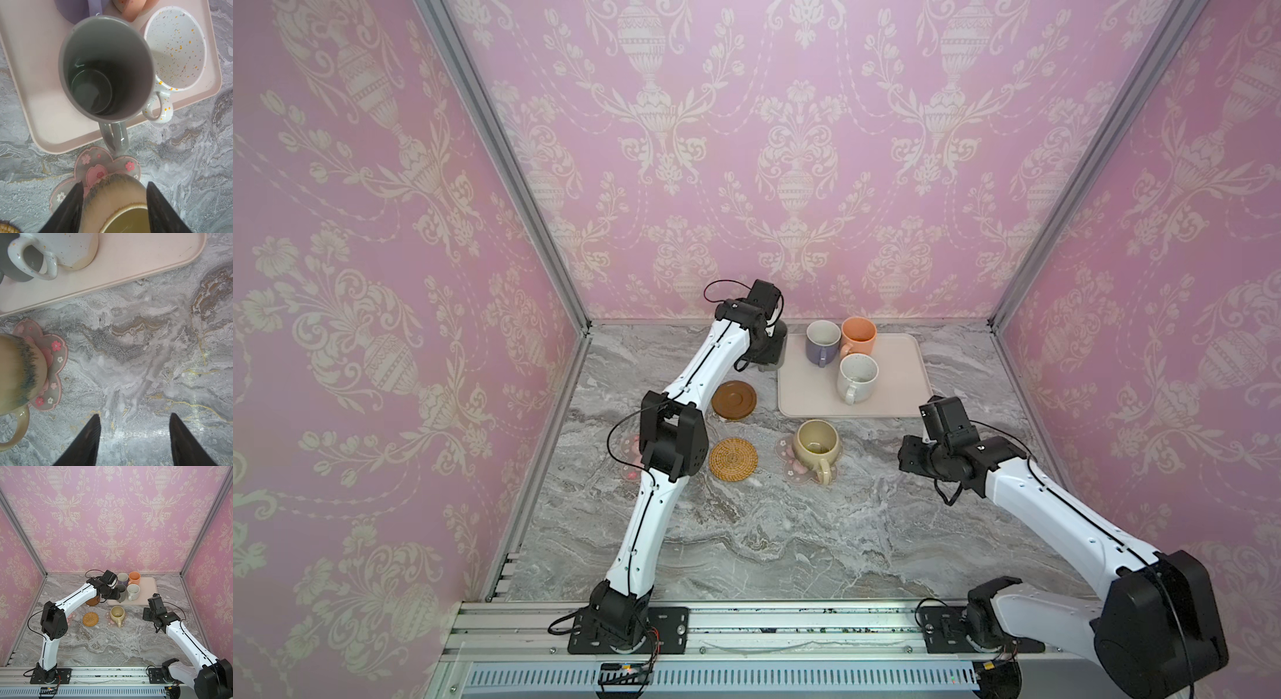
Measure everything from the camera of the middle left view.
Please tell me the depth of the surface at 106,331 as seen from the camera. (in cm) 20.9 centimetres
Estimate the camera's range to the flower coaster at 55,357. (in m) 0.238 metres
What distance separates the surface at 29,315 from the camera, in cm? 26.1 centimetres
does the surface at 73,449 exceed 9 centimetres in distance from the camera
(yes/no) No
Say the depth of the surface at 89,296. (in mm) 219 millimetres
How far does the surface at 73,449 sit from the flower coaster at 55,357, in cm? 19.1 centimetres
